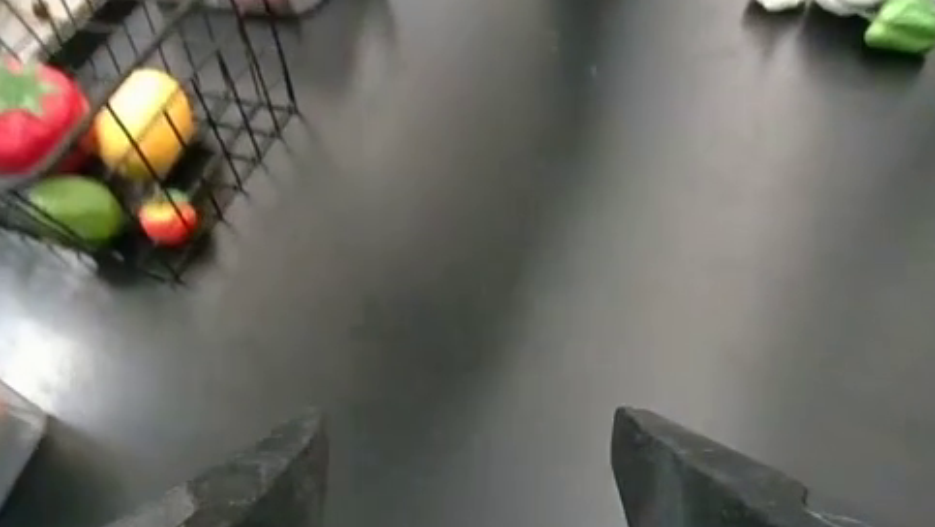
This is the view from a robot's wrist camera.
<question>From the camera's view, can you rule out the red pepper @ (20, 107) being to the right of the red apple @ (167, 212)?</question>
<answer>Yes</answer>
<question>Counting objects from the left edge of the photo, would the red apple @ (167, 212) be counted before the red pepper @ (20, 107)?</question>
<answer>No</answer>
